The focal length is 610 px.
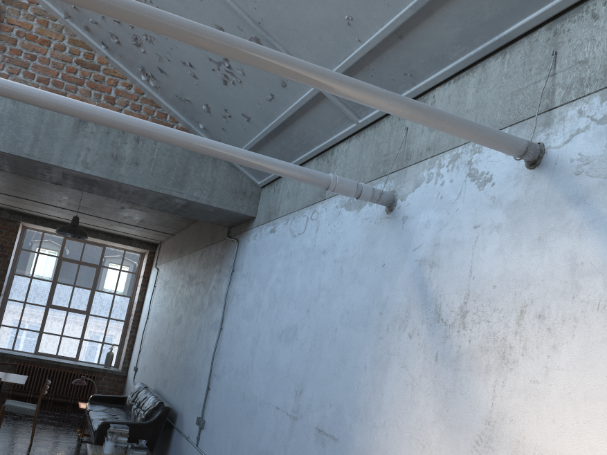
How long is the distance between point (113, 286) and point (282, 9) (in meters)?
12.2

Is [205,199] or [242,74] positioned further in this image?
[205,199]

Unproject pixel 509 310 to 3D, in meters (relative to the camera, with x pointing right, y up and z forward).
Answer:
(0.90, -0.36, 2.69)

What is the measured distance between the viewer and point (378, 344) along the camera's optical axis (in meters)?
3.67

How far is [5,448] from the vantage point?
27.4 ft

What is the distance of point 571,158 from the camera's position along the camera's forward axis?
2.57 meters

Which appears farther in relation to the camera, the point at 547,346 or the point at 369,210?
the point at 369,210

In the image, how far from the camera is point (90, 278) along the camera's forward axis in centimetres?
1481

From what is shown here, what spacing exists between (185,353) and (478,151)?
6.49m

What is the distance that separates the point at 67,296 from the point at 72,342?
1.09m

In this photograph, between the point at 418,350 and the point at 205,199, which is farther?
the point at 205,199

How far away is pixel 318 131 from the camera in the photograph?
517 cm

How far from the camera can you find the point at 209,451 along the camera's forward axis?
253 inches

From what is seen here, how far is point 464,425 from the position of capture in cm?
277

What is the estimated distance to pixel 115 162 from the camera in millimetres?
6432

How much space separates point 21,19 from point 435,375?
5659 millimetres

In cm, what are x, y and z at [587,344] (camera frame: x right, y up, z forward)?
(104, -43, 226)

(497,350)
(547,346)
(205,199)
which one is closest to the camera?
(547,346)

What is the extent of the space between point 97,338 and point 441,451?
13.2 metres

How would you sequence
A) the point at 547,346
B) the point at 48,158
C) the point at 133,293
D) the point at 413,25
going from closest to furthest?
1. the point at 547,346
2. the point at 413,25
3. the point at 48,158
4. the point at 133,293

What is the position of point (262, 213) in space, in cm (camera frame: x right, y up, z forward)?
(-45, 16, 673)

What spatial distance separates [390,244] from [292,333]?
5.08 ft

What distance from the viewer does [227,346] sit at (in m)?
6.75
